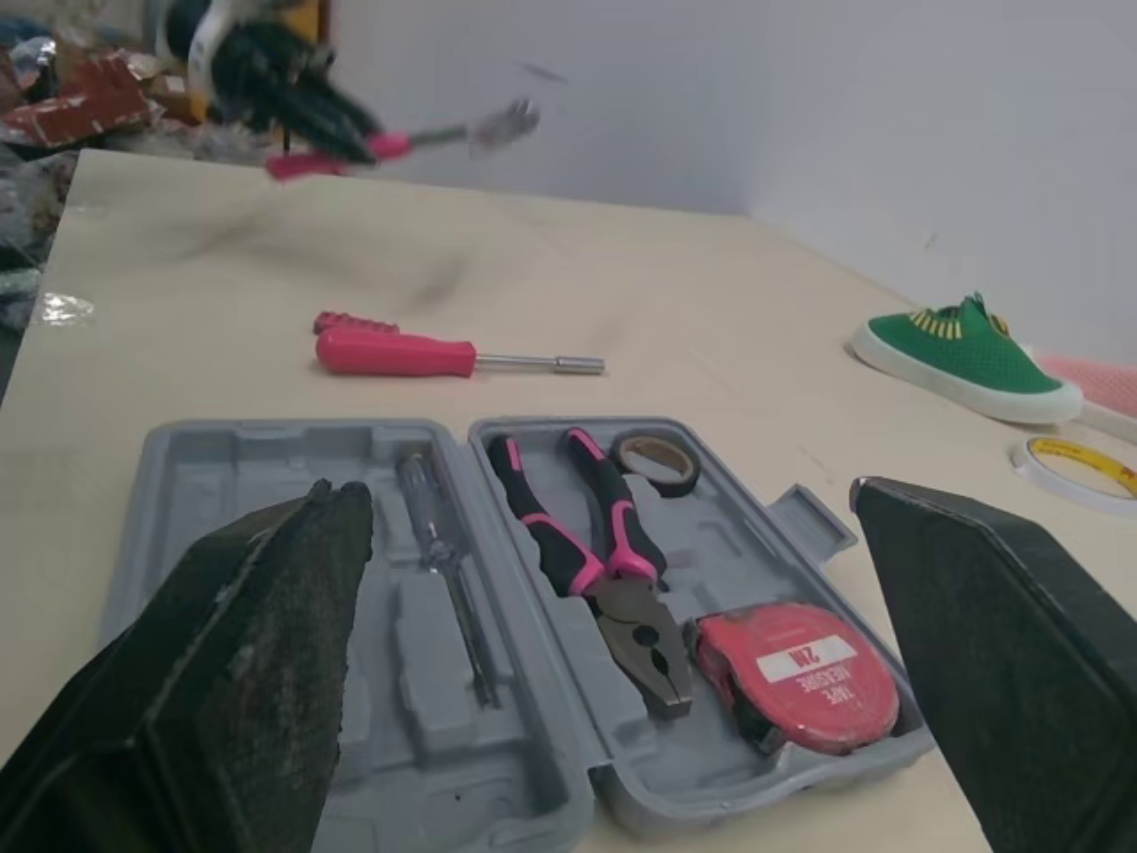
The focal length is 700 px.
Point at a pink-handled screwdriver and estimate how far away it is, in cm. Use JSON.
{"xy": [345, 350], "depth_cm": 37.5}
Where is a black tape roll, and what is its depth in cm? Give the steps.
Pixel: (661, 448)
Edge pixels: (619, 436), (695, 482)
Apparent size = sqrt((695 - 619)**2 + (482 - 436)**2) = 89 px
Real size ~ 4.5 cm
Depth = focal length * real size / apparent size = 700 * 4.5 / 89 = 35.4 cm
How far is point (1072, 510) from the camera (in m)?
0.433
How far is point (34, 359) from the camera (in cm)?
33.5
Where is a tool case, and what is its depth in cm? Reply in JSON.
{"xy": [439, 772], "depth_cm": 18.6}
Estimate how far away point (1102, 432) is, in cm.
55.8
